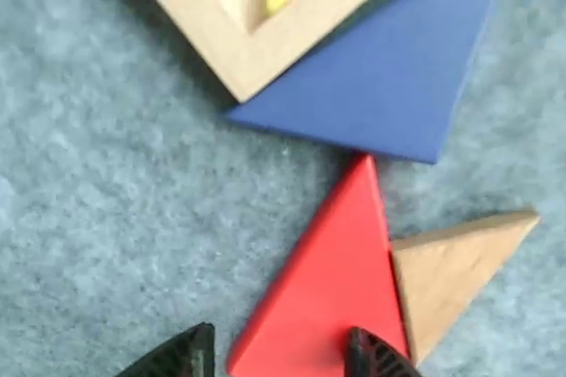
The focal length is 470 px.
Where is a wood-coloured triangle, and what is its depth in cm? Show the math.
Position in the image: (446, 272)
Edges: (412, 235), (479, 291)
Size in the image = sqrt((479 - 412)^2 + (291 - 235)^2) = 87 px
True size ≈ 2.3 cm
Depth = focal length * true size / size in the image = 470 * 2.3 / 87 = 12.4 cm
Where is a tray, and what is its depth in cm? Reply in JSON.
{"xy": [249, 53], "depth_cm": 10.0}
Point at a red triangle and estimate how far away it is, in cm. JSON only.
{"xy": [327, 292], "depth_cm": 12.7}
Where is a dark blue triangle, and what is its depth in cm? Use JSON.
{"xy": [389, 84], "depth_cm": 10.2}
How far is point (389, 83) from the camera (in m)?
0.102
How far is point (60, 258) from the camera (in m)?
0.132
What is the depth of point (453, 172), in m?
0.117
